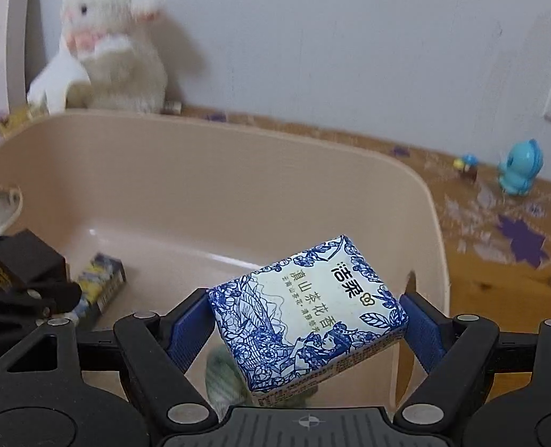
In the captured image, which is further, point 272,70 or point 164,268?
point 272,70

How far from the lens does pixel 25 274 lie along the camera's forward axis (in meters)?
0.179

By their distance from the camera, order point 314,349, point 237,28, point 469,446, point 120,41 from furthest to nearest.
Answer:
point 237,28
point 120,41
point 314,349
point 469,446

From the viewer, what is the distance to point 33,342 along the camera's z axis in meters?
0.077

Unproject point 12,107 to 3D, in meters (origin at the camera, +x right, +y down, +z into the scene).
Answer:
(-0.446, -0.186, 0.539)

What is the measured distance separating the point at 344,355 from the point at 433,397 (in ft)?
0.183

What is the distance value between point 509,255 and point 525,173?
124 millimetres

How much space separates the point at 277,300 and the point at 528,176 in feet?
1.341

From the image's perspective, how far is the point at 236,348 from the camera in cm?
12.0

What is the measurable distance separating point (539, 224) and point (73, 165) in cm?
47.8

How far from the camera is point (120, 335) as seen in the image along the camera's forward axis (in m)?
0.088

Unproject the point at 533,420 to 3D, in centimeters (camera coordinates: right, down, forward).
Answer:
(4.1, 3.3, 4.9)

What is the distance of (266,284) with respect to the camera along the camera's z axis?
0.134m

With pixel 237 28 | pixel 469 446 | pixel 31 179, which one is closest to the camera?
pixel 469 446

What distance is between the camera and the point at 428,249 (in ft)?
0.617

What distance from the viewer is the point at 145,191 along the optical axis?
302 millimetres

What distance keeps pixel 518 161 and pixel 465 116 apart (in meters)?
0.092

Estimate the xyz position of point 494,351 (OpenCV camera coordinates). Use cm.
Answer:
(5.1, 3.1, 8.0)

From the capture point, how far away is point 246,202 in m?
0.283

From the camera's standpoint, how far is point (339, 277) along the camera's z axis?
13.4 centimetres

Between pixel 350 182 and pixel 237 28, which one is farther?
pixel 237 28

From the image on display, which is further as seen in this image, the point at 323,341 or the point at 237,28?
the point at 237,28

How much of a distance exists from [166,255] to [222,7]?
1.087 ft
